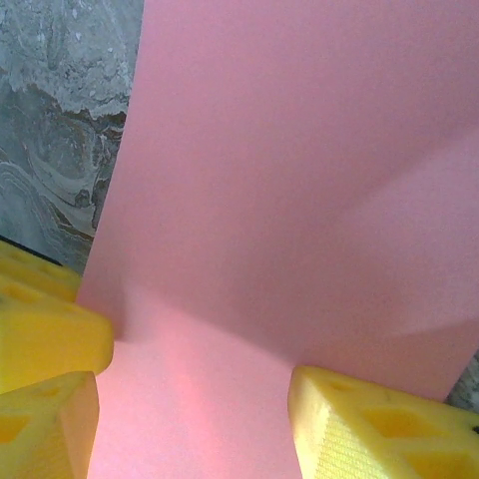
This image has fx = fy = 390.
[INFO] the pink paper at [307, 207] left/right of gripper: right
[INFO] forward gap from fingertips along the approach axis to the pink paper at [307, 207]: 1 centimetre
